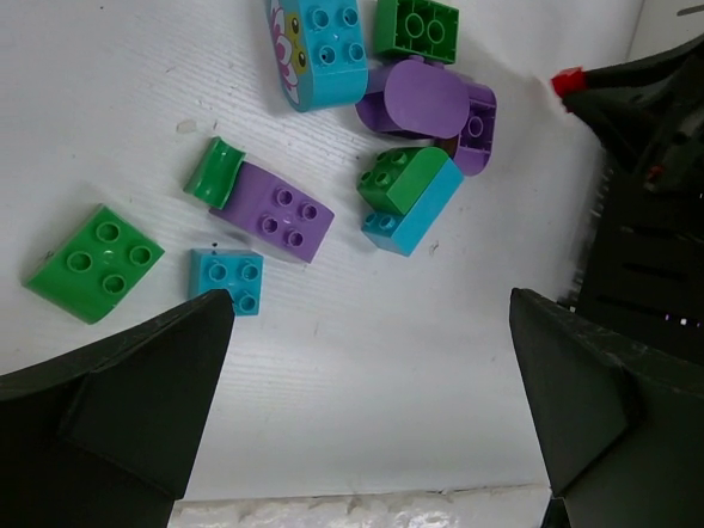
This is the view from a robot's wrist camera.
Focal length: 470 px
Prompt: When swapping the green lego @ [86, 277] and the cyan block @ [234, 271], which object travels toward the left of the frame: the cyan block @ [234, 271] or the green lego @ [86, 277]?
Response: the cyan block

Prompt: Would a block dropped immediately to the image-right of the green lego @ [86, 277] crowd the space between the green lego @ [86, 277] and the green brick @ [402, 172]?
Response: yes

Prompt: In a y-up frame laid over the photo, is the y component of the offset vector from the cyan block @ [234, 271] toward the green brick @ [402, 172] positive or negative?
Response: positive

